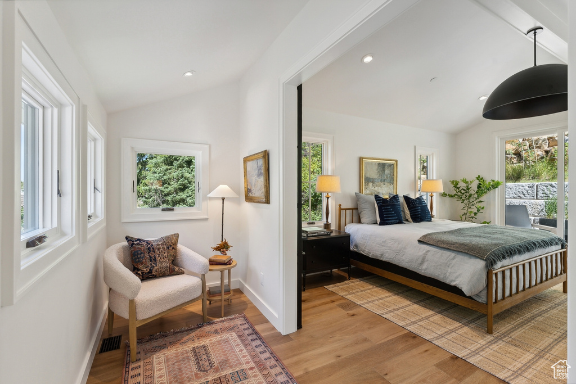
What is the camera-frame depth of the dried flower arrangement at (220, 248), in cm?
306.1
